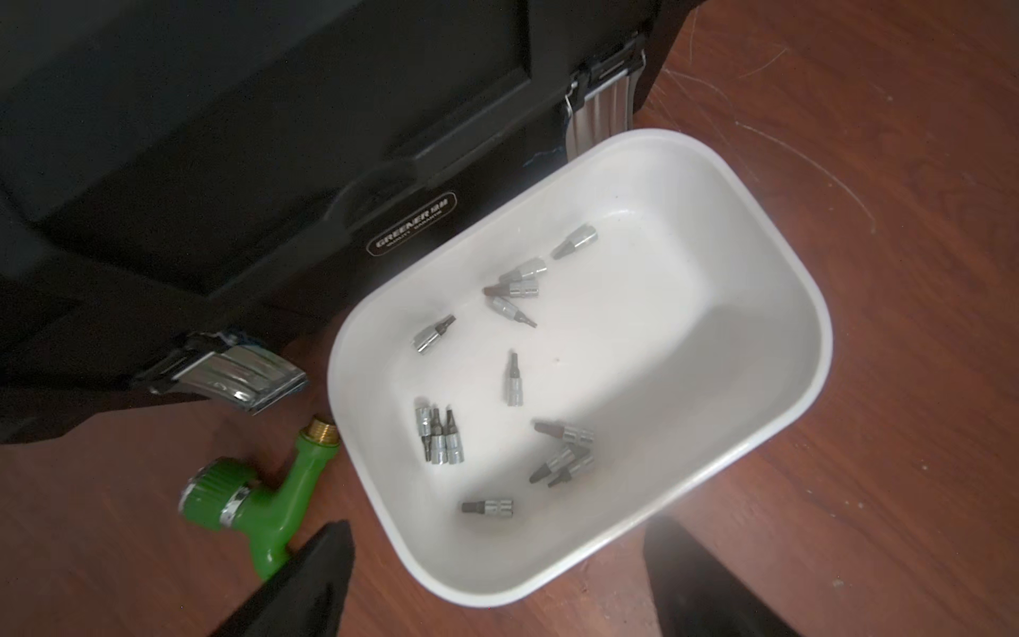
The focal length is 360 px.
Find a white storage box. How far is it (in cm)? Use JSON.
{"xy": [677, 350], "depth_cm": 23.9}
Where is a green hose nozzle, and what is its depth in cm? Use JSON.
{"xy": [224, 498], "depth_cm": 23.2}
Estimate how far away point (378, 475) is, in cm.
19.8
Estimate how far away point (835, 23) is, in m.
0.258
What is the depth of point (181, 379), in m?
0.187
